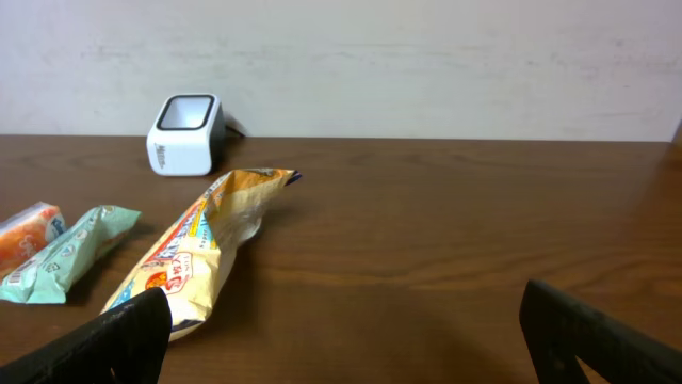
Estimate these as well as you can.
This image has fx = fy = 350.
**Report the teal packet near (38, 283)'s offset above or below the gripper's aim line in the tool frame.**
Down 11.8 cm.

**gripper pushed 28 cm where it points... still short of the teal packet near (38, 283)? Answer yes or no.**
No.

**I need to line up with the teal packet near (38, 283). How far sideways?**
Left 25.1 cm.

